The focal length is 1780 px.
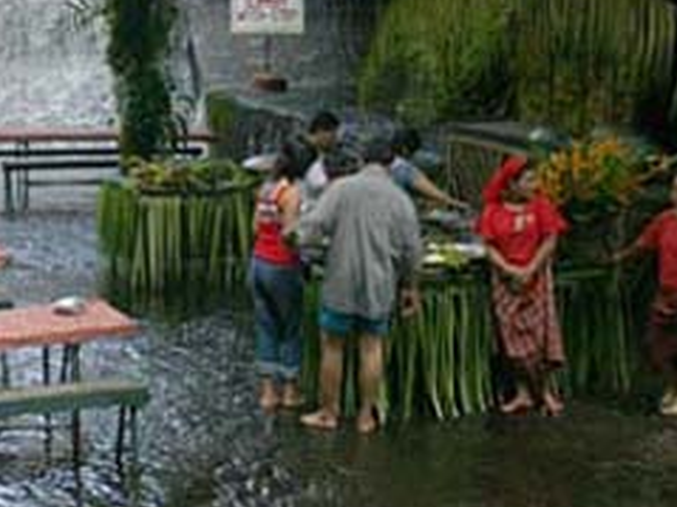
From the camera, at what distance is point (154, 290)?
1258 cm

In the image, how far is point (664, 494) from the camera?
7.94 m

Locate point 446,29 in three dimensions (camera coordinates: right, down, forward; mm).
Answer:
(755, -1574, 12513)

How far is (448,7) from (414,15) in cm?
41

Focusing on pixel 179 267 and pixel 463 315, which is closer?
pixel 463 315

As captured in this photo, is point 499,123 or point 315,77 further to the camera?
point 315,77

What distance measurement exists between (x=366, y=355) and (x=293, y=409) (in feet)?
2.13

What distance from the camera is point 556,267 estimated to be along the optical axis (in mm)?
9631

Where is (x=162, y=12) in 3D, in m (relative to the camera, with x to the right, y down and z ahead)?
(-1.53, -2.09, 15.36)

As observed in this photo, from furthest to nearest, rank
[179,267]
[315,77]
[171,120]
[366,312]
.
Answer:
1. [315,77]
2. [171,120]
3. [179,267]
4. [366,312]

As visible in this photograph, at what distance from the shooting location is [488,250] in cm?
906

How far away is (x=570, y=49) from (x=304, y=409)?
140 inches

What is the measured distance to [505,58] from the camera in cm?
1256

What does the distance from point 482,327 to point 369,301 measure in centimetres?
100

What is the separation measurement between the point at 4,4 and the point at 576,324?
13979 mm

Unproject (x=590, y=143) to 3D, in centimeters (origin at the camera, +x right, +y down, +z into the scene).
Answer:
(147, -64, 1042)

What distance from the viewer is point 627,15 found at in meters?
10.9

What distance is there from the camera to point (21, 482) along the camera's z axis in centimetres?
795

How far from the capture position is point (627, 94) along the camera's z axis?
11.3 m

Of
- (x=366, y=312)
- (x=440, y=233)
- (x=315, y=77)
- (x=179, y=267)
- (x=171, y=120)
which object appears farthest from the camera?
(x=315, y=77)

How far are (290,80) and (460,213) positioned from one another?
10804 millimetres

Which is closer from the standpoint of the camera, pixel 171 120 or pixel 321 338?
pixel 321 338

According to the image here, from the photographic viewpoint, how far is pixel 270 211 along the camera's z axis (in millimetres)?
8976
